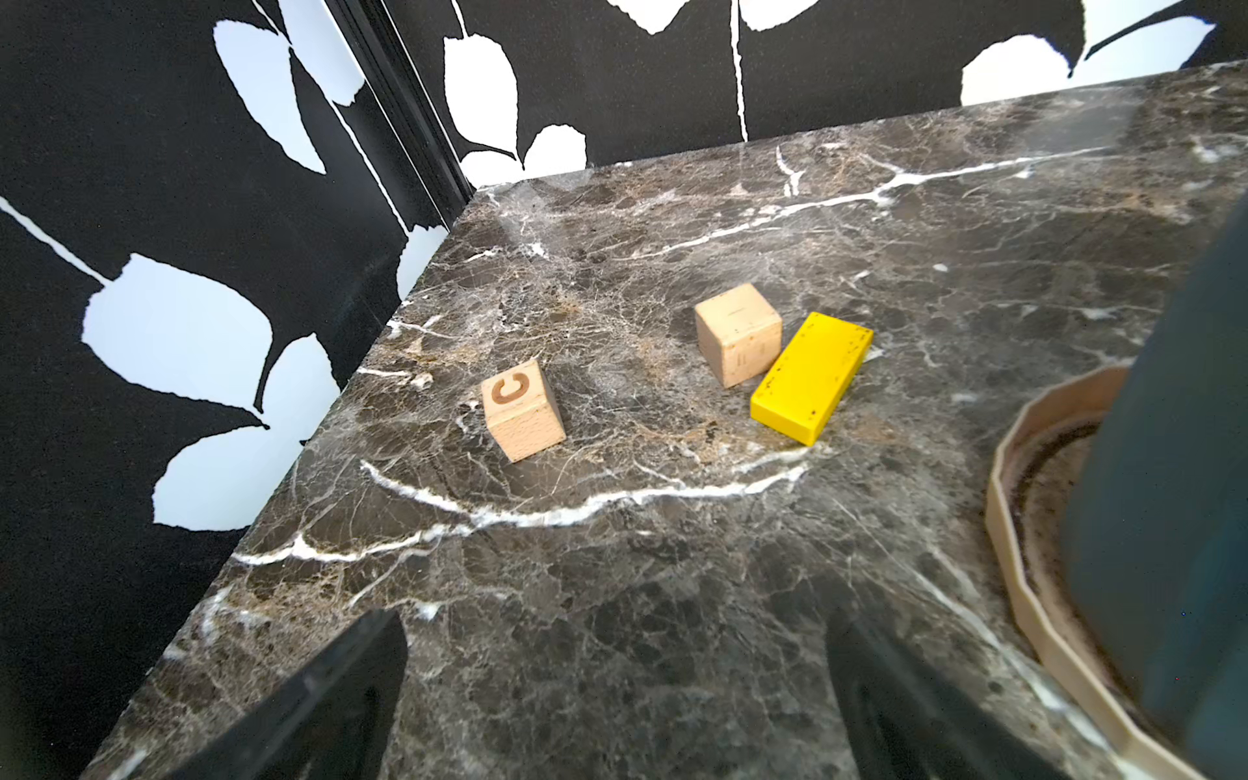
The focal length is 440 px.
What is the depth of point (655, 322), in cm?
25.5
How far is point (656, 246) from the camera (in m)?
0.301
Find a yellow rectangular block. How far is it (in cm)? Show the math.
Location: (803, 385)
Opposite edges: (776, 430), (842, 321)
Size in pixels = sqrt((842 - 776)^2 + (430 - 321)^2) = 127 px
Physical size: about 5.8 cm
Distance = focal length * physical size / size in pixels = 440 * 5.8 / 127 = 20.1 cm
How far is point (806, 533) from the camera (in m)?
0.163
